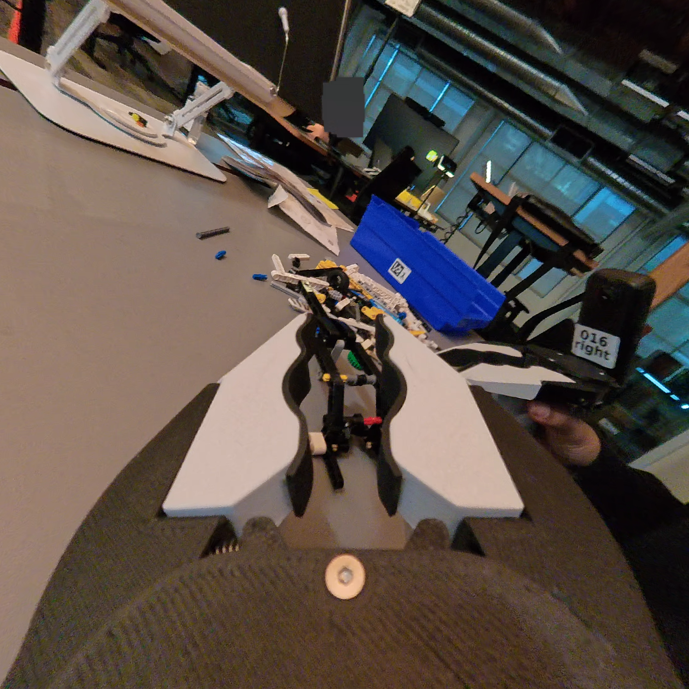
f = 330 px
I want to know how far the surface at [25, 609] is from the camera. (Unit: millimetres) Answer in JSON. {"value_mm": 100}
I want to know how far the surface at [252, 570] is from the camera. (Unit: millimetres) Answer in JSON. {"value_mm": 50}
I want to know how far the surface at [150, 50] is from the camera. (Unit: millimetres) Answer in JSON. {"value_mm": 4316}
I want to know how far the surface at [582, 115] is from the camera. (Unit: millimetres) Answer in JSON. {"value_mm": 4305}
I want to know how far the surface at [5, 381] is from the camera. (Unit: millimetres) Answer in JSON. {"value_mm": 143}
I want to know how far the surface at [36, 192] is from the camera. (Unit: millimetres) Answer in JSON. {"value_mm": 246}
